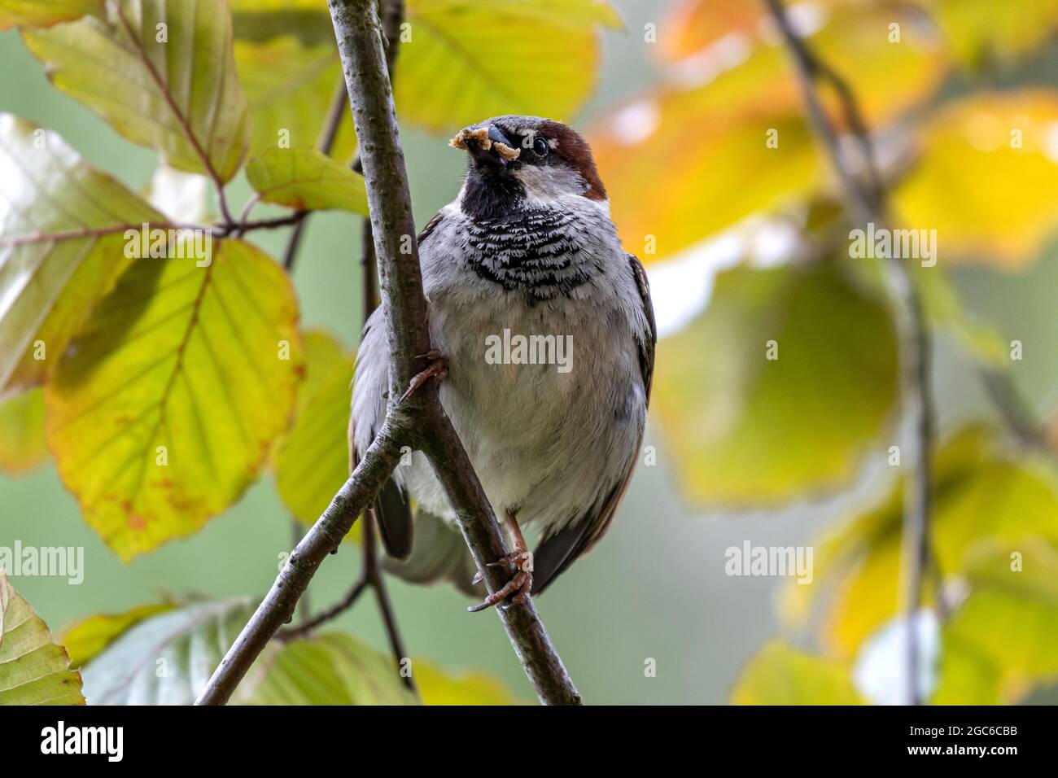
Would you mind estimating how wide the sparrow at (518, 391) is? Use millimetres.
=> 76 millimetres
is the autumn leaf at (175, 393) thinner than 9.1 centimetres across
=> yes
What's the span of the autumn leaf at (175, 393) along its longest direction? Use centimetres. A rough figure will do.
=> 7 centimetres
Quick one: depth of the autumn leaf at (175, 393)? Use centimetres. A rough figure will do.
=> 38 centimetres
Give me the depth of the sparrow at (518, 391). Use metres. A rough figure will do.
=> 0.42 metres
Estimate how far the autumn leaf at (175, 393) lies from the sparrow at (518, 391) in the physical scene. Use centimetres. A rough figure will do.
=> 9 centimetres
